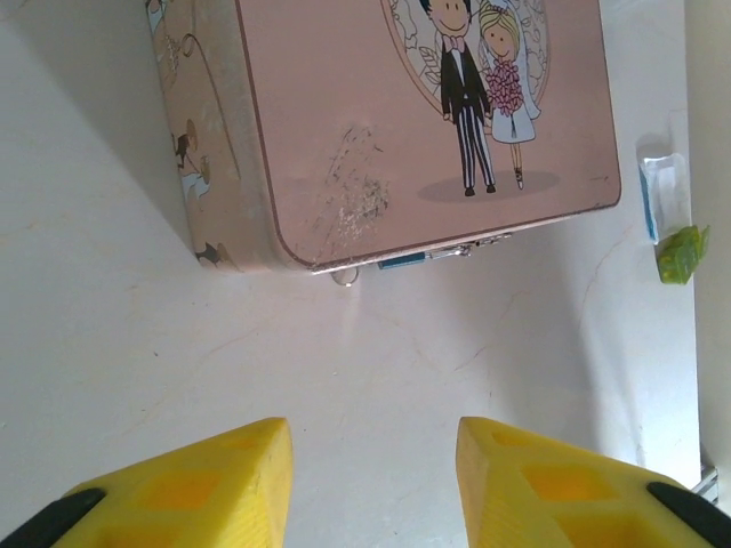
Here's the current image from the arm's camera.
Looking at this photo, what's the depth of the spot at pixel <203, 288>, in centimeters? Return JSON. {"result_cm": 20.6}
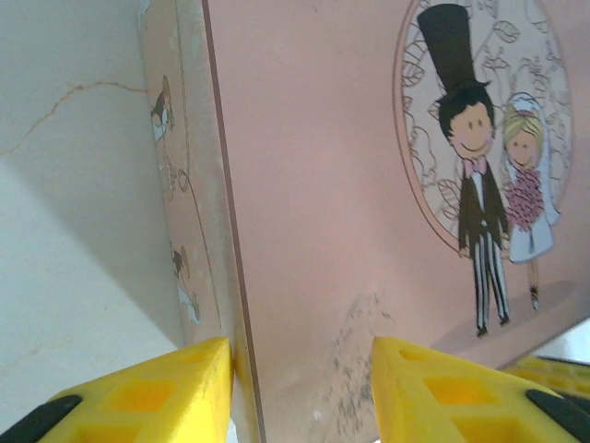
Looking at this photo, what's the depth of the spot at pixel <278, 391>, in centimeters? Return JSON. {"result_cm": 9.3}
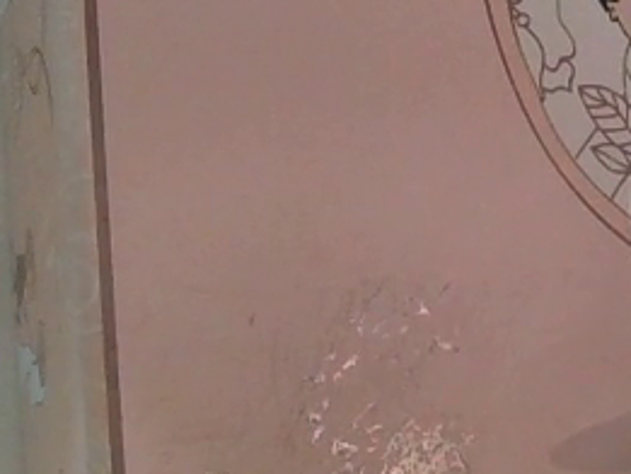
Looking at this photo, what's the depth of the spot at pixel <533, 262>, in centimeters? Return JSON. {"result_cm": 14.1}
